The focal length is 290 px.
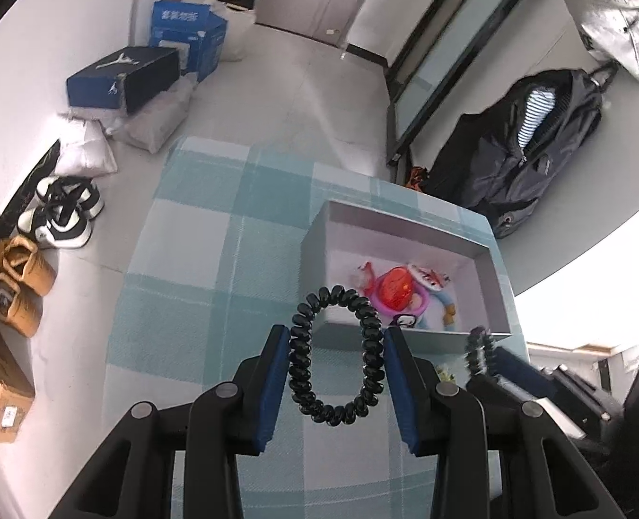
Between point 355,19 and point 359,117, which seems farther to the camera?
point 355,19

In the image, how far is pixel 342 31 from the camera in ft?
5.726

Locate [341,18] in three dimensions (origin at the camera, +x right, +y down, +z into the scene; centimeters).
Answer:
(13.4, -183.5, 165.1)

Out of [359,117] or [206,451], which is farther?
[359,117]

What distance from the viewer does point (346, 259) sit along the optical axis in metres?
0.265

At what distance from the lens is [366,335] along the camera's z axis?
0.127 metres

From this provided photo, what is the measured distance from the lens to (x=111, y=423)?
13.3 cm

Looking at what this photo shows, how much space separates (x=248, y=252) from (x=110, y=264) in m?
0.548

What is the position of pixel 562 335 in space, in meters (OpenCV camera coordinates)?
(0.803, 0.251, 0.693)

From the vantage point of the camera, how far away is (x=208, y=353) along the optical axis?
0.186 m

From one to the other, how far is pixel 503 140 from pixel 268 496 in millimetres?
550

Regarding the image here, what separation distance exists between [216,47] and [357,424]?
1.410 m

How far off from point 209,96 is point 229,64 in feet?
1.245

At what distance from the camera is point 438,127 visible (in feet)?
2.888

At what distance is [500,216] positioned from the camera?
457 millimetres

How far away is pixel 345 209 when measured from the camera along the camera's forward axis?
221 millimetres

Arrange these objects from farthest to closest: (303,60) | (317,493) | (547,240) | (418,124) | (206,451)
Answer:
1. (303,60)
2. (418,124)
3. (547,240)
4. (317,493)
5. (206,451)

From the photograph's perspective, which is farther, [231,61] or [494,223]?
[231,61]

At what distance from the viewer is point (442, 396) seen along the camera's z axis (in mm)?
70

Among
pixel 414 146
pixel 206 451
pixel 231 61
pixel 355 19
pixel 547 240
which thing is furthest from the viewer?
pixel 355 19

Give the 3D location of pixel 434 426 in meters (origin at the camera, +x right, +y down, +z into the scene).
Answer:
(0.030, 0.044, 0.063)

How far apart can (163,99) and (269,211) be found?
79.7cm

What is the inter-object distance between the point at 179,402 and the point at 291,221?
18.1 cm
